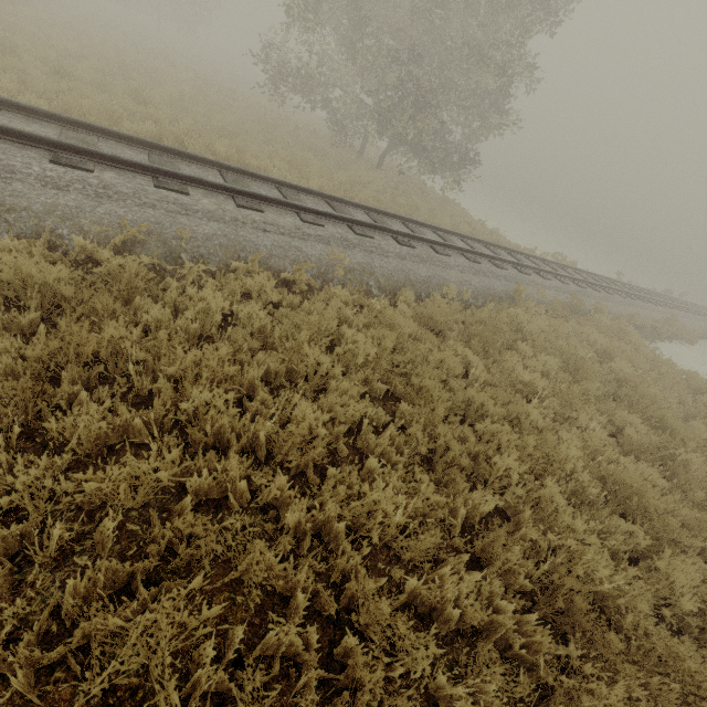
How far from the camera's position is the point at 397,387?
5.29m

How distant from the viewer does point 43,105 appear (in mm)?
8148

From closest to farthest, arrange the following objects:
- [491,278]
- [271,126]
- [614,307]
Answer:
[491,278]
[614,307]
[271,126]

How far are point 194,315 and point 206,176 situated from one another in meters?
4.74

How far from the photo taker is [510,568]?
11.6 feet

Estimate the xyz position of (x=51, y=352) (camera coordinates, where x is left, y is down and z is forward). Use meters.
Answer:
(2.96, -0.01, 3.46)

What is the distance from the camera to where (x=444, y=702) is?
2584 mm

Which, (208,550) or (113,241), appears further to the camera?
(113,241)

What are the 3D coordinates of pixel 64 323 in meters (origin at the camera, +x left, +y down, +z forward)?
(2.66, -0.28, 3.26)

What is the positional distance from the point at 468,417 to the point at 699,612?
3.24 m

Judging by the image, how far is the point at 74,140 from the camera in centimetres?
620

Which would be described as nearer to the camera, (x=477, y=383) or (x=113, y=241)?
(x=113, y=241)

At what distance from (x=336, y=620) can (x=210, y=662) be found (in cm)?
93

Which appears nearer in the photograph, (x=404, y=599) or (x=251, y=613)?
(x=251, y=613)

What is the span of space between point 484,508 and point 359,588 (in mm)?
1772

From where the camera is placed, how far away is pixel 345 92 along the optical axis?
61.0 feet

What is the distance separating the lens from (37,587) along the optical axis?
7.42 feet

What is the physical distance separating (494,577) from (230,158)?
11.0 metres

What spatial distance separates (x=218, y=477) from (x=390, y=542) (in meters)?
1.75

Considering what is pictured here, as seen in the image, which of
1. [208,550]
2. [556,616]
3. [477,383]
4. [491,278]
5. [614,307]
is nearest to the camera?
[208,550]

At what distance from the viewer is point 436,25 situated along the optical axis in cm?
1421

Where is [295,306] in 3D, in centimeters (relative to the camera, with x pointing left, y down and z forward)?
(99, -80, 601)

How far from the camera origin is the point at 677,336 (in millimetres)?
18172
